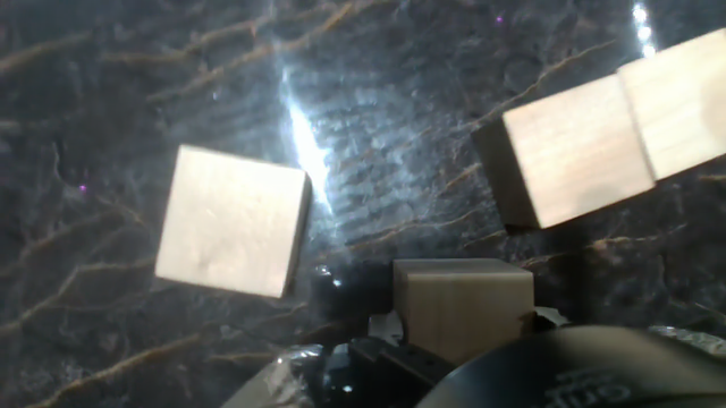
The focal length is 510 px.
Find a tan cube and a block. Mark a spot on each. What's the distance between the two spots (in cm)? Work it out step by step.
Tan cube: at (560, 149), depth ~ 20.7 cm
Block: at (238, 198), depth ~ 19.5 cm
Difference in the image plane ~ 12.8 cm
Depth difference = 20.7 - 19.5 = 1.2 cm
Straight-line distance = sqrt(difference in the image plane**2 + depth difference**2) = sqrt(12.8**2 + 1.2**2) = 12.9 cm
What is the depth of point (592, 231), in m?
0.26
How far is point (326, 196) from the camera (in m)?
0.25
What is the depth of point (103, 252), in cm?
23.9
